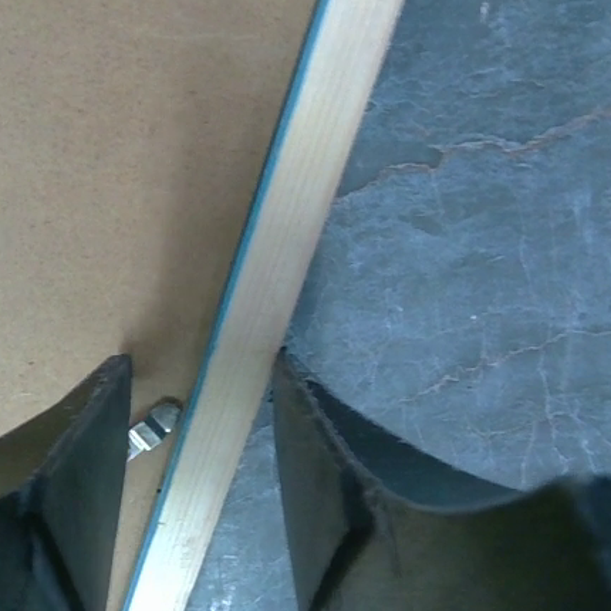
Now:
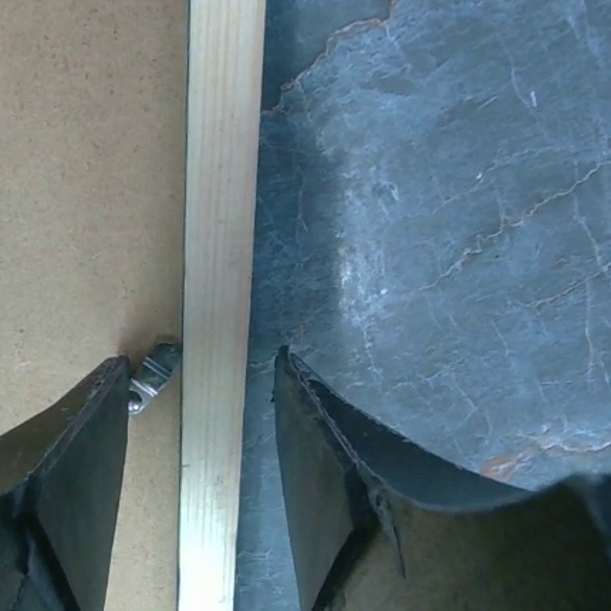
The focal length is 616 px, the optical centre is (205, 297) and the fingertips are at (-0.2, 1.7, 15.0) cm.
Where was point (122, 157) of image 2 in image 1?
[178, 228]
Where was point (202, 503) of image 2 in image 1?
[167, 560]
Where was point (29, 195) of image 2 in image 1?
[78, 239]
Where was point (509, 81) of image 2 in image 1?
[517, 246]
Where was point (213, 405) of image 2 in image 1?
[204, 470]
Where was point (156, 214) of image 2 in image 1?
[194, 286]
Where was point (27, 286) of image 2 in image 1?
[49, 323]
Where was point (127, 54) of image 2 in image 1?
[210, 139]
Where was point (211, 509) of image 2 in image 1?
[174, 566]
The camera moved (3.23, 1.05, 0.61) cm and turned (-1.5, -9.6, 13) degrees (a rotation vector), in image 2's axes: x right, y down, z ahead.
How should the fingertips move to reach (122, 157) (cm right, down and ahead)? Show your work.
Same point in image 1: (178, 228)
Lens distortion: small
With the camera's turn undone = (178, 228) rotated by (1.5, 9.6, -13) degrees = (264, 208)
Parallax in x = 264 - 122 = 142 px
Pixels from centre = 264 - 205 = 59 px
Depth = (focal length * move right - pixels from centre * move ahead) / parallax = (616 * 3.23 - 59 * 0.61) / 142 = (1989.68 - 35.99) / 142 = 1953.69 / 142 = 13.8 cm
Right of the camera = (x - centre x) * depth / focal length = (122 - 205) * 13.8 / 616 = -1.9 cm
Down from the camera = (y - centre y) * depth / focal length = (157 - 297) * 13.8 / 616 = -3.1 cm
From the fingertips = (right, down, depth) - fingertips = (-1.9, -3.1, 13.8) - (-0.2, 1.7, 15.0) = (-1.7, -4.8, -1.2) cm
Between the fingers? no
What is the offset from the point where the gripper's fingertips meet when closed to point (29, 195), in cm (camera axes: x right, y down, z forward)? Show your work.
Same point in image 1: (78, 239)
Lens distortion: small
With the camera's turn undone = (78, 239) rotated by (1.5, 9.6, -13) degrees = (171, 242)
Parallax in x = 171 - 29 = 142 px
Pixels from centre = 171 - 205 = -34 px
Depth = (focal length * move right - pixels from centre * move ahead) / parallax = (616 * 3.23 - (-34) * 0.61) / 142 = (1989.68 - (-20.74)) / 142 = 2010.42 / 142 = 14.2 cm
Right of the camera = (x - centre x) * depth / focal length = (29 - 205) * 14.2 / 616 = -4.1 cm
Down from the camera = (y - centre y) * depth / focal length = (195 - 297) * 14.2 / 616 = -2.4 cm
From the fingertips = (right, down, depth) - fingertips = (-4.1, -2.4, 14.2) - (-0.2, 1.7, 15.0) = (-3.9, -4.1, -0.8) cm
Between the fingers? no
